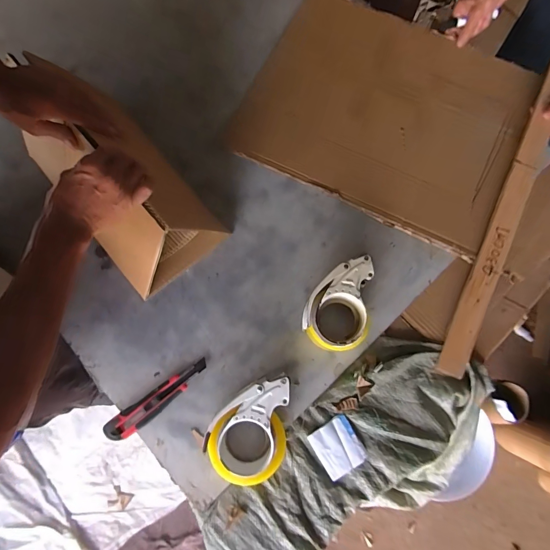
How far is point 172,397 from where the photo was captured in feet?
1.788

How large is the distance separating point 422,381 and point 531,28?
3.173 ft

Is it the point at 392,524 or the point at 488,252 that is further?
the point at 392,524

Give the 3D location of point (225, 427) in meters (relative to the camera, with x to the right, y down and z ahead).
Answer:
(-0.070, 0.218, 0.489)

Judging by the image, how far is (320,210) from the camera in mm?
645

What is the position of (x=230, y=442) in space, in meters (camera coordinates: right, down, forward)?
(-0.069, 0.261, 0.533)

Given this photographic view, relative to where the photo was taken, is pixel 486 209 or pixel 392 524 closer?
pixel 486 209

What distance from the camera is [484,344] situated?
2.046ft

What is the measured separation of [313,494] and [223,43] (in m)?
0.901

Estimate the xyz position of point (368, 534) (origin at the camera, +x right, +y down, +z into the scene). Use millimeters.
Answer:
(326, 909, 1200)

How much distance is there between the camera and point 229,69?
0.743 meters

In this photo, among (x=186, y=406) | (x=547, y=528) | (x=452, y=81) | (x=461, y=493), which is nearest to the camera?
(x=186, y=406)

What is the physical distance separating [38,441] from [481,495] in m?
1.566

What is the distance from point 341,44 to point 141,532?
5.072 feet

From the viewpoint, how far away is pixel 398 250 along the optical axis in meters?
0.623

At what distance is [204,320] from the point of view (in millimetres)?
587

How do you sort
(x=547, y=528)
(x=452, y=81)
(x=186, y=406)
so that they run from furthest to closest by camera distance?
(x=547, y=528), (x=452, y=81), (x=186, y=406)

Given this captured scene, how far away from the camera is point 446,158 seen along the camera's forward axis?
675mm

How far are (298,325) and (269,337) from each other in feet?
0.176

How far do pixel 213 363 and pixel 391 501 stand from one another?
57.3cm

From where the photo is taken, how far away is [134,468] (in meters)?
1.189

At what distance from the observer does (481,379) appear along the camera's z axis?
584 millimetres

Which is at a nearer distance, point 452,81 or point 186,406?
point 186,406
